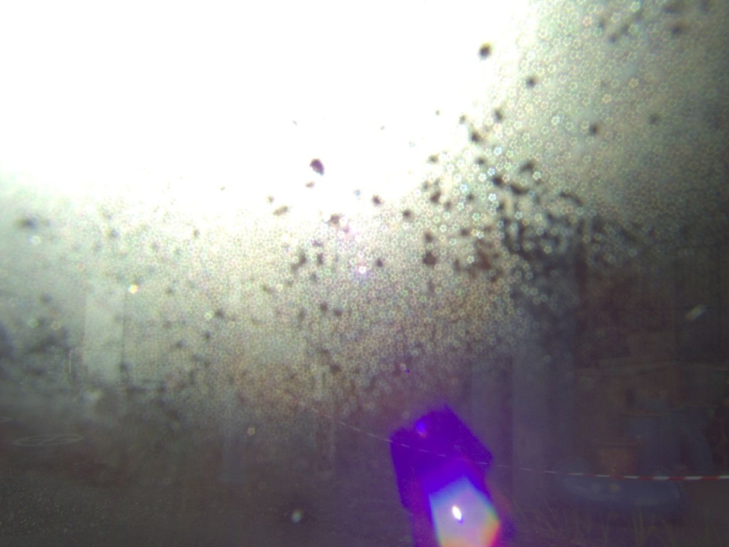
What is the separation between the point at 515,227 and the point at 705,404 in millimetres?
7116

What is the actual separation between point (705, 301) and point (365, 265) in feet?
35.7

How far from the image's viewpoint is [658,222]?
15278mm

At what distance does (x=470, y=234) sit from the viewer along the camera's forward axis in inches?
700

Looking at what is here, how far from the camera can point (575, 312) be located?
5.04 m

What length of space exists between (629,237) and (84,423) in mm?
14787

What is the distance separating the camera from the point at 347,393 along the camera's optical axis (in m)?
7.21

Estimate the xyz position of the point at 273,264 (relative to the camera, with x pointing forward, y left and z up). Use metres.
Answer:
(9.46, 1.47, 0.14)

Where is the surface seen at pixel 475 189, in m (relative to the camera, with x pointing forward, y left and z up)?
(13.88, -2.68, 1.93)

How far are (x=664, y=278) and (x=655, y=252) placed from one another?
2.63 feet

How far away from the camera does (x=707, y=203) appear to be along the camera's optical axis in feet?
44.1

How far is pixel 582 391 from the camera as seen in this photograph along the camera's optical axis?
550cm

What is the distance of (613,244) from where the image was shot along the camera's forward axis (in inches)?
694

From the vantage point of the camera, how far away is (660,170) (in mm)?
11844

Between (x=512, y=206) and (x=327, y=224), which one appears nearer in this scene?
(x=512, y=206)

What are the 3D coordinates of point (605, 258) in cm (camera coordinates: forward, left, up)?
(1803, -762, 45)

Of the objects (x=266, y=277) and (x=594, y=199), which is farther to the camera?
(x=594, y=199)

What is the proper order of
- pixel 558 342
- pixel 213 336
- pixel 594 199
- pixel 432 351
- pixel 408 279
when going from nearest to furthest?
pixel 558 342
pixel 213 336
pixel 432 351
pixel 408 279
pixel 594 199

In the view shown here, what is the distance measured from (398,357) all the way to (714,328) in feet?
40.6

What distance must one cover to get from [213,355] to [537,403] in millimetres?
4305

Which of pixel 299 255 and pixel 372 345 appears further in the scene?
pixel 299 255

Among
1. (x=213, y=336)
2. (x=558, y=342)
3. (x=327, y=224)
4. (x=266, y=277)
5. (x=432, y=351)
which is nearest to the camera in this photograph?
(x=558, y=342)

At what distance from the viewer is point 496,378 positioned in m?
4.95
